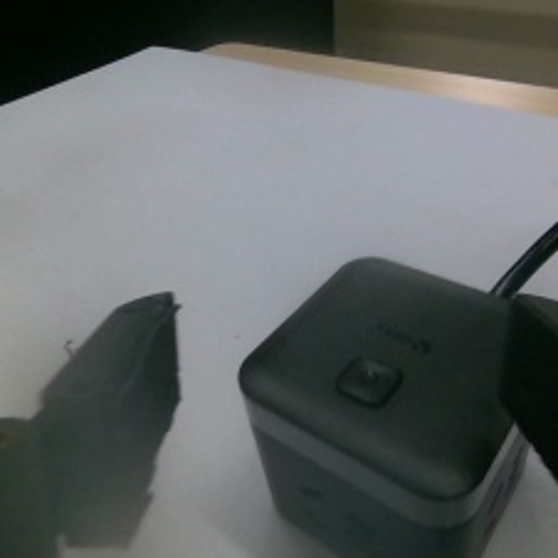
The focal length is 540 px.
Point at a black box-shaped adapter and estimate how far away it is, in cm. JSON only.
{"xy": [393, 448], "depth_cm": 10.5}
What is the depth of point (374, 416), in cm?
11.0
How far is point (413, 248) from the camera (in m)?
0.247
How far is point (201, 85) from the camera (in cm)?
46.2
